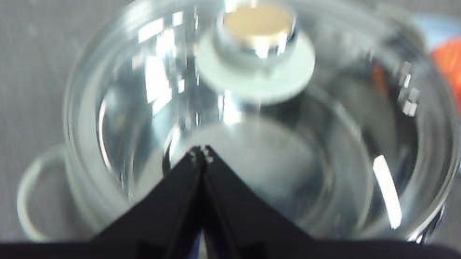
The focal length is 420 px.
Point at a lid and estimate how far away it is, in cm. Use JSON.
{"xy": [300, 144], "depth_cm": 37.8}
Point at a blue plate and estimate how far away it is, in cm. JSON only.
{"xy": [439, 28], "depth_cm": 48.1}
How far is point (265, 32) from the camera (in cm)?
22.4
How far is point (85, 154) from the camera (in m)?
0.245
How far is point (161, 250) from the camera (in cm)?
7.3
